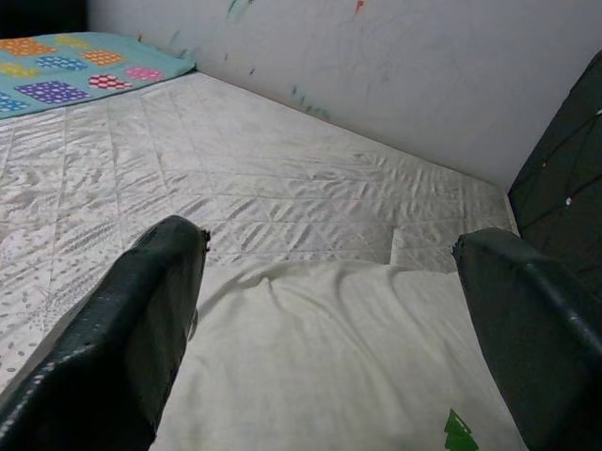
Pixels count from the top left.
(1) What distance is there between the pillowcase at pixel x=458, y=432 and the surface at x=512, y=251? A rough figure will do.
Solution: about 34 cm
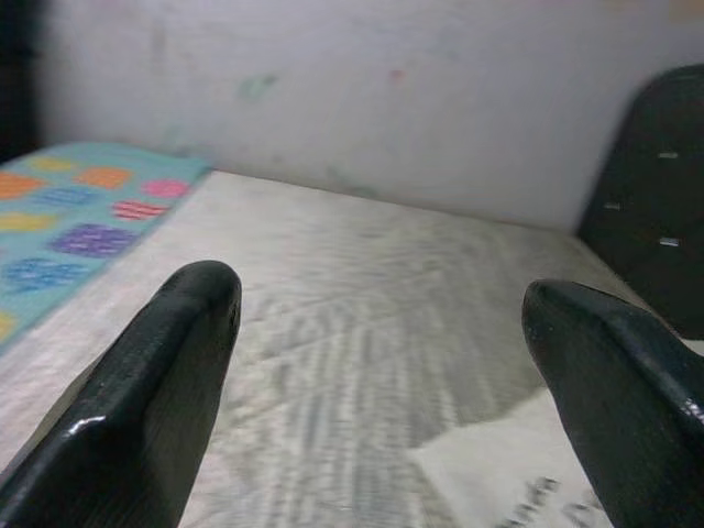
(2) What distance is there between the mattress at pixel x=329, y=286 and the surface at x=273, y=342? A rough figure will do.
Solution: about 22 cm
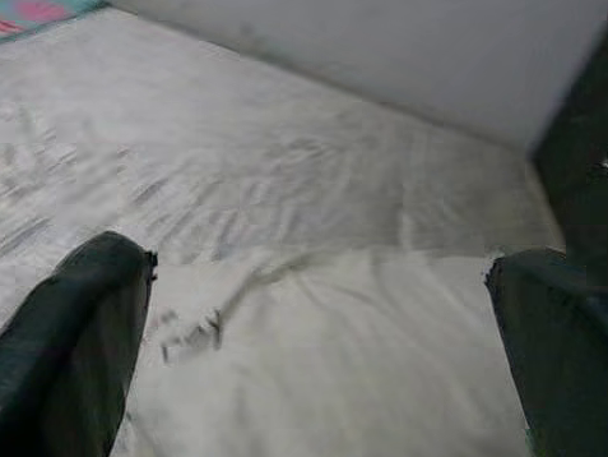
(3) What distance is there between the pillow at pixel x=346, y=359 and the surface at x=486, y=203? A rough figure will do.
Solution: about 79 cm
